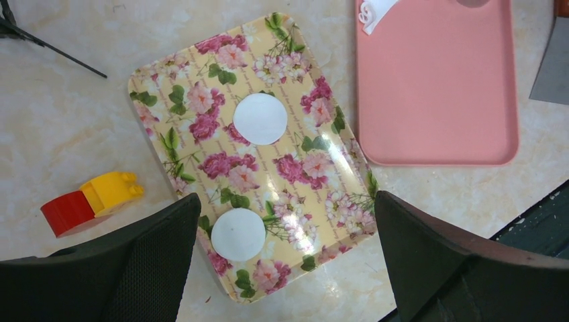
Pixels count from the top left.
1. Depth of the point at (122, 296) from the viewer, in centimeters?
From where the picture was taken, the point at (122, 296) is about 7.8 centimeters away.
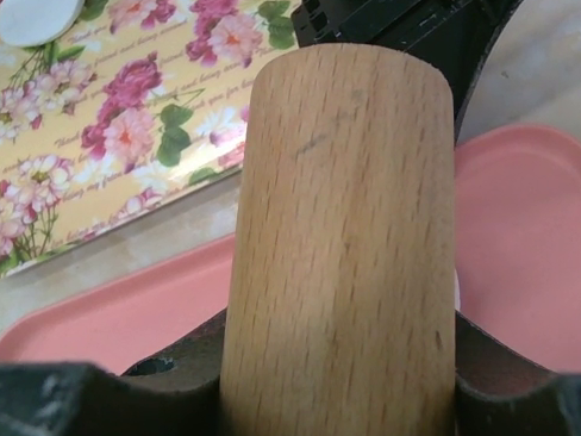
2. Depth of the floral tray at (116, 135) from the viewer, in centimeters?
From where the picture was taken, the floral tray at (116, 135) is about 30.0 centimeters away.
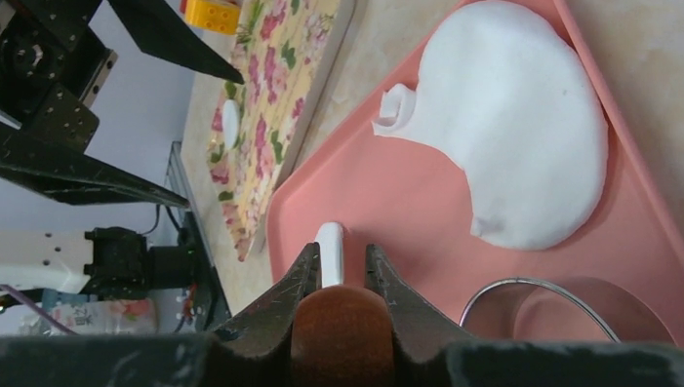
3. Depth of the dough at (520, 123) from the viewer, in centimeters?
From where the picture was taken, the dough at (520, 123) is about 17.8 centimeters away.
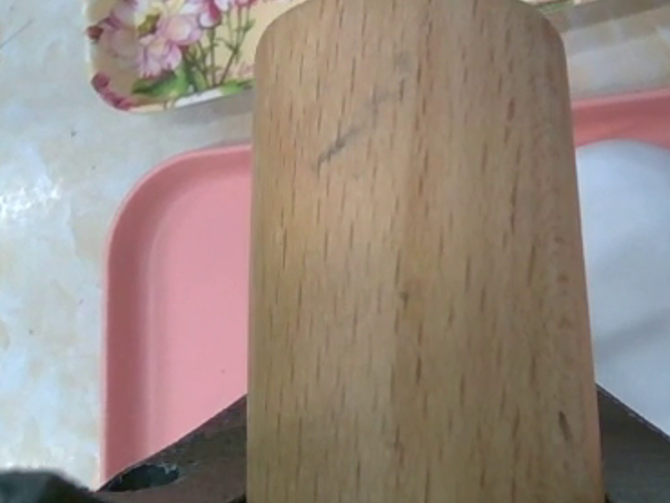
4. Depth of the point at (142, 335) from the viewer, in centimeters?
From where the picture was taken, the point at (142, 335) is about 26.8 centimeters away.
